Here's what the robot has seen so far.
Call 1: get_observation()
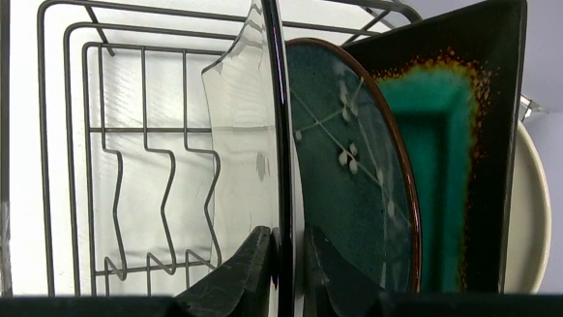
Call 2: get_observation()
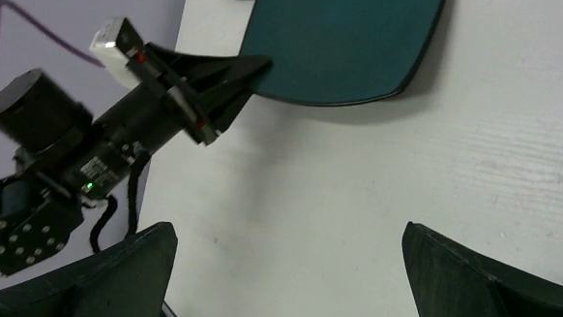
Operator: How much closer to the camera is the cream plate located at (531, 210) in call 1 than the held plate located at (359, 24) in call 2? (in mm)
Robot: 111 millimetres
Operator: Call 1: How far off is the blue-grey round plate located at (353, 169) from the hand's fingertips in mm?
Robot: 63 millimetres
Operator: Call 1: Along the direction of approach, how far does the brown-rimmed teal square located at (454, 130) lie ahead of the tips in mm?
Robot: 52 millimetres
